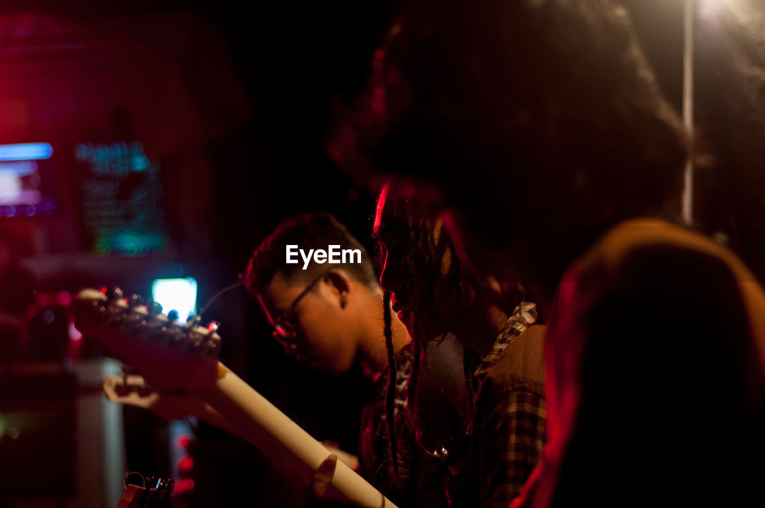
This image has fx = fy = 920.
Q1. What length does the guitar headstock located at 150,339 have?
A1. 16 centimetres

